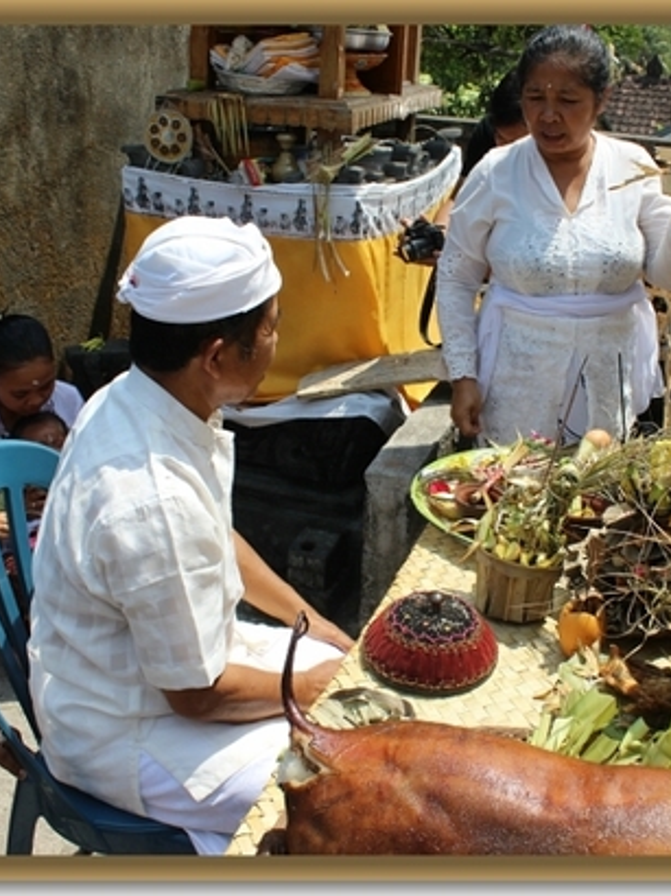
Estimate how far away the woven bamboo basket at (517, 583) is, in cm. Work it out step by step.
Edge pixels: (475, 582), (554, 598)
Actual span ~ 19.8 cm
Span in pixels = sqrt((554 - 475)**2 + (598 - 582)**2) = 81 px
Focal length ~ 1070 px
Depth = focal length * actual span / span in pixels = 1070 * 19.8 / 81 = 261.6 cm
